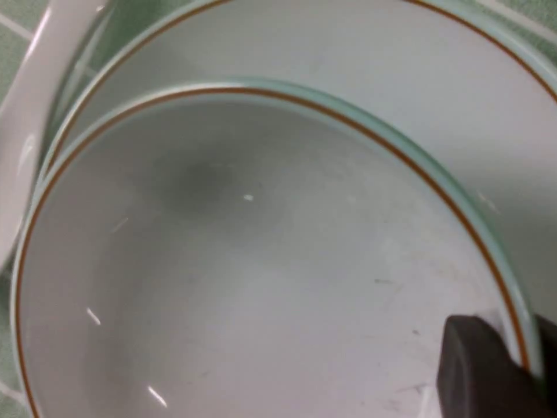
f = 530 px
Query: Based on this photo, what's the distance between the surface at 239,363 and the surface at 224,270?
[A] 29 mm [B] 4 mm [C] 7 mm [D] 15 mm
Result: A
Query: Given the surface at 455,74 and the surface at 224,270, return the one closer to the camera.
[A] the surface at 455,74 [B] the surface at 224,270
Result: A
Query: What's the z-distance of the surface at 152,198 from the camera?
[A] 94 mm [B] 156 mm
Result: B
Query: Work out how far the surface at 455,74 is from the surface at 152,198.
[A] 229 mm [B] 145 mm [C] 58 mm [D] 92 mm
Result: D
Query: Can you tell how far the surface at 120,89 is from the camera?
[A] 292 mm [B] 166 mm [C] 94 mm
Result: B
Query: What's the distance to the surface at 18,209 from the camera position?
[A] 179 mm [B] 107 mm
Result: A
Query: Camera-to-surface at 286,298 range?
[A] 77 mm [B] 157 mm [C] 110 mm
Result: B
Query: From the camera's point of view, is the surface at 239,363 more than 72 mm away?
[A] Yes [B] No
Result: A
